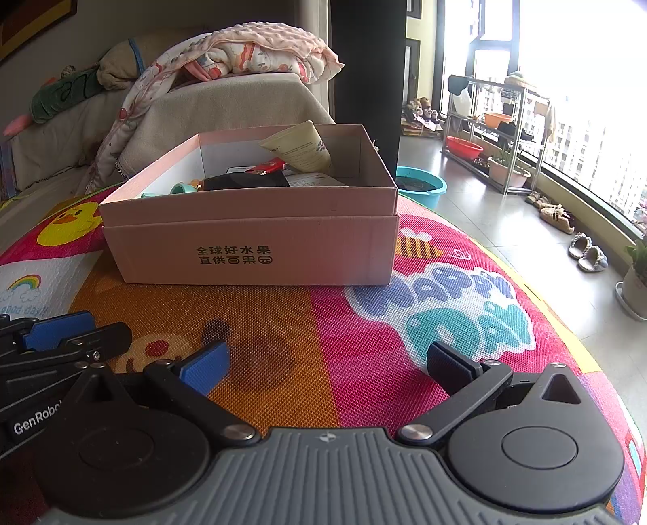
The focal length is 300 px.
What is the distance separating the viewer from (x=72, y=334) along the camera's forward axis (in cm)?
13.3

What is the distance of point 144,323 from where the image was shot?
0.542 ft

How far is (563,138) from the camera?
1487 millimetres

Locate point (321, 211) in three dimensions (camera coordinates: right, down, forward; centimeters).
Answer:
(-0.3, -3.3, 16.2)

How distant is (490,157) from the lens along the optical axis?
6.081ft

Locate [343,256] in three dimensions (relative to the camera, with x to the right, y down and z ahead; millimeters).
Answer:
(10, -9, 179)

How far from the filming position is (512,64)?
1.654m

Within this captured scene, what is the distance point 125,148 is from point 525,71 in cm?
261.9

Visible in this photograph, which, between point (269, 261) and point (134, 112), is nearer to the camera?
point (269, 261)

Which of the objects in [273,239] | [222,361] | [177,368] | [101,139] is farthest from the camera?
[101,139]

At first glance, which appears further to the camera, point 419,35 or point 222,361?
point 419,35

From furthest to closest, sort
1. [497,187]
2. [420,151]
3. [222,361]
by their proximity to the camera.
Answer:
[420,151] > [497,187] > [222,361]

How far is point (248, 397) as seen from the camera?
0.131 metres

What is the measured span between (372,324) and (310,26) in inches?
29.82

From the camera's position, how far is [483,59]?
80.65 inches

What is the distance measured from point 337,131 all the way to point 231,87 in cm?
20.4

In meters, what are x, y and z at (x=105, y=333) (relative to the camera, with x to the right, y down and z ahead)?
(-0.121, 0.034, 0.129)

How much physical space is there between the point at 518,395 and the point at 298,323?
12.1 centimetres

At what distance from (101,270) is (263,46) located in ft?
1.382

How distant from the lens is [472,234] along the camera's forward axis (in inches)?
52.00

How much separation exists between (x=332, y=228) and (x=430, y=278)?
0.265ft

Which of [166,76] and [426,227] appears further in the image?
[166,76]

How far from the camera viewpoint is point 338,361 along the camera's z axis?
14.9 cm
